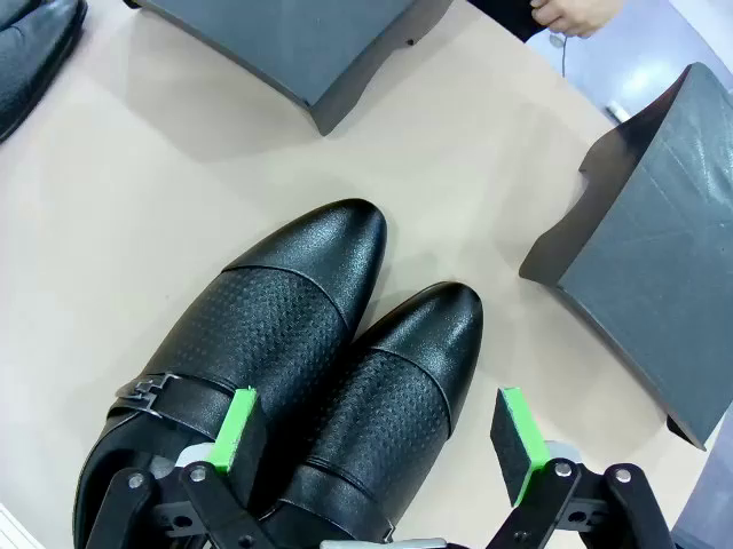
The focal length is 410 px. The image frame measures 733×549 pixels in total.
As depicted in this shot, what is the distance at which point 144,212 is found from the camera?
248 millimetres

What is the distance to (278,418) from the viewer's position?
0.596 ft

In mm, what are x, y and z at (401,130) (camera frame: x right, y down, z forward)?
(25, -110, 286)

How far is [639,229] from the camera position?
8.79 inches

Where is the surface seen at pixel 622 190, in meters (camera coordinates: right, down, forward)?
(0.161, -0.058, 0.222)

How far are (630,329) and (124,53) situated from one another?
0.426m

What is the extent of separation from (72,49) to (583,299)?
44.0cm

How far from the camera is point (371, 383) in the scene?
0.205 m

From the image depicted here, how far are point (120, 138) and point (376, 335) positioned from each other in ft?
0.748

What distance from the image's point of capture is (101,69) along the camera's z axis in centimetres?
25.4

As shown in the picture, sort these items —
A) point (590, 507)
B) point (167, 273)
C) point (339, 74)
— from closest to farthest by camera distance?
point (590, 507), point (339, 74), point (167, 273)

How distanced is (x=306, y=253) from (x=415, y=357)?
8.1 cm

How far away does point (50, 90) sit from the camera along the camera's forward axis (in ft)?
0.802

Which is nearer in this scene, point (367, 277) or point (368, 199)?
point (367, 277)

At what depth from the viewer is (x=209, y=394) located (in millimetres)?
169

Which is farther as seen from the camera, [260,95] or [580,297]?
[260,95]

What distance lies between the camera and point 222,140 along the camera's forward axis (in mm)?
263

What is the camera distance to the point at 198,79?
0.874 feet

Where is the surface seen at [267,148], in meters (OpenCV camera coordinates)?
(-0.068, -0.092, 0.268)

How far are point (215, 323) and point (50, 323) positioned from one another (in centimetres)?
14.3

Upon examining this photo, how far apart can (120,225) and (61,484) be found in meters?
0.190

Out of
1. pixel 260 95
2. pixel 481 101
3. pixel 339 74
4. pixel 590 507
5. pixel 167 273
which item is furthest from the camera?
pixel 481 101

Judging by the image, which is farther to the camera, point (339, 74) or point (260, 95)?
point (260, 95)
